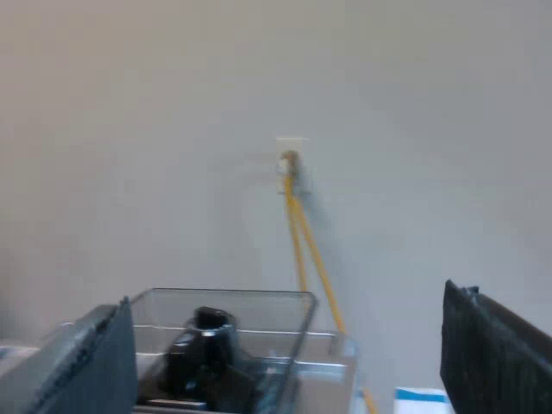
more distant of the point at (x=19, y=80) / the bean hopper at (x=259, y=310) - The point at (x=19, y=80).
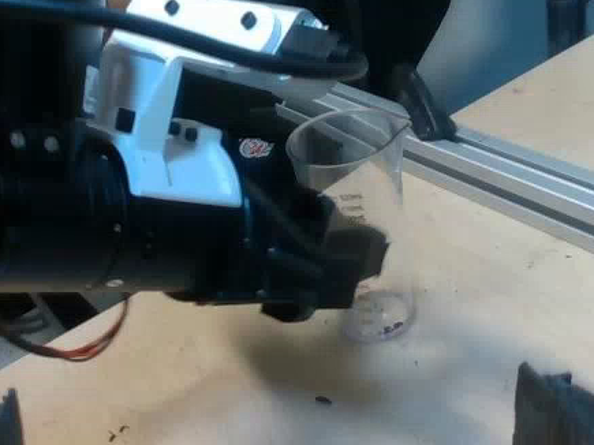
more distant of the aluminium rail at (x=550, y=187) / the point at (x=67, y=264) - The aluminium rail at (x=550, y=187).
